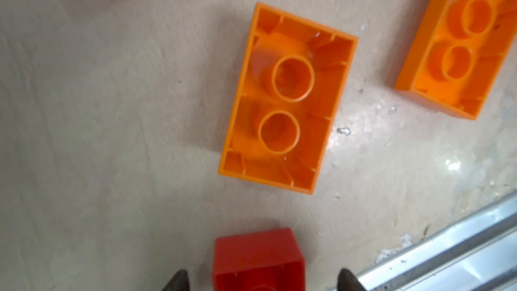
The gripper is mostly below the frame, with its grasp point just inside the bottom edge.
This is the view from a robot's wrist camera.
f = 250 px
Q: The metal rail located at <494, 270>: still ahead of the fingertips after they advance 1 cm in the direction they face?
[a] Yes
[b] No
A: a
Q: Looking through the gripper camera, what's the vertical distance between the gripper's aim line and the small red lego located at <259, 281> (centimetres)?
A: Up 0.7 cm.
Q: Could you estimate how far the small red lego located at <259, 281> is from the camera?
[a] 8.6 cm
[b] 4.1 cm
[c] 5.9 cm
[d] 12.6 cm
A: a
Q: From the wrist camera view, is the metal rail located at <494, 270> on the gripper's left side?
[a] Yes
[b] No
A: b
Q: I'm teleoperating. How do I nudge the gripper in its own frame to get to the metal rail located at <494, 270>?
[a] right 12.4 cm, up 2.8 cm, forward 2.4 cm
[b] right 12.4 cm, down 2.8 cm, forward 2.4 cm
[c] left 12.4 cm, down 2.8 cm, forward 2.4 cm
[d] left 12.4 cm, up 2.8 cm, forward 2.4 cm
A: b
